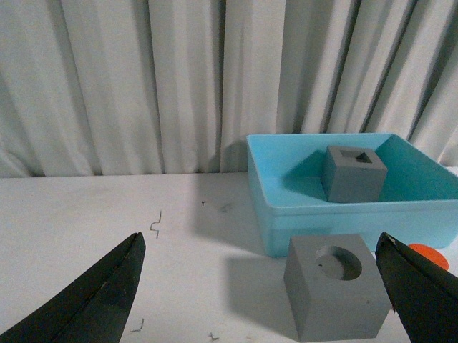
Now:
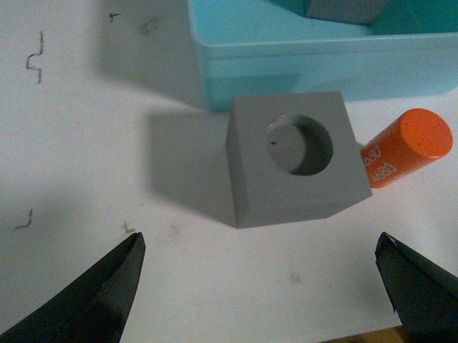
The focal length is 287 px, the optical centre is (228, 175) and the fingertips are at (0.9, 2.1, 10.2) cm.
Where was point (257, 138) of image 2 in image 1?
[309, 258]
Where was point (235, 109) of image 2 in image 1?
[293, 243]
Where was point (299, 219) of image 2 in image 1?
[350, 333]
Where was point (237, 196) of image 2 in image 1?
[299, 306]
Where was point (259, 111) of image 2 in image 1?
[308, 244]
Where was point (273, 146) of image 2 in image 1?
[321, 266]
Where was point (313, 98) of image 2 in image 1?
[342, 237]
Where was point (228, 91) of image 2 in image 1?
[285, 239]
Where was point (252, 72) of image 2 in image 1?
[301, 225]
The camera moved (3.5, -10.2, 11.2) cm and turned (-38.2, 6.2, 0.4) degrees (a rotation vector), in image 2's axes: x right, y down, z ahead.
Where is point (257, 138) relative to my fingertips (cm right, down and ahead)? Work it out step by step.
Match in image 1: (309, 258)
Lens distortion: small
With the camera's turn undone = (309, 258) rotated by (38.2, -6.2, -0.4) degrees = (277, 58)
Disparity in y = 58 - 138 = -80 px
Pixels from centre = 58 - 175 = -117 px
Depth = (focal length * move down - pixels from centre * move ahead) / disparity = (287 * (-10.2) - (-117) * 11.2) / (-80) = (-2927.4 - (-1310.4)) / (-80) = -1617 / (-80) = 20.2 cm
Right of the camera = (x - centre x) * depth / focal length = (257 - 228) * 20.2 / 287 = 2.0 cm
Down from the camera = (y - centre y) * depth / focal length = (138 - 175) * 20.2 / 287 = -2.6 cm
Offset = (right, down, depth) - fingertips = (2.0, -2.6, 20.2) - (0.9, 2.1, 10.2) = (1.1, -4.7, 10.0) cm
Is that point where the fingertips would close? no
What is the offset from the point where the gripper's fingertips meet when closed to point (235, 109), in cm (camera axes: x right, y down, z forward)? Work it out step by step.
Match in image 1: (293, 243)
Lens distortion: small
With the camera's turn undone = (293, 243) rotated by (38.2, -6.2, -0.4) degrees = (263, 42)
Disparity in y = 42 - 109 = -67 px
Pixels from centre = 42 - 175 = -133 px
Depth = (focal length * move down - pixels from centre * move ahead) / disparity = (287 * (-10.2) - (-133) * 11.2) / (-67) = (-2927.4 - (-1489.6)) / (-67) = -1437.8 / (-67) = 21.5 cm
Right of the camera = (x - centre x) * depth / focal length = (235 - 228) * 21.5 / 287 = 0.5 cm
Down from the camera = (y - centre y) * depth / focal length = (109 - 175) * 21.5 / 287 = -4.9 cm
Offset = (right, down, depth) - fingertips = (0.5, -4.9, 21.5) - (0.9, 2.1, 10.2) = (-0.4, -7.0, 11.3) cm
Is that point where the fingertips would close? no
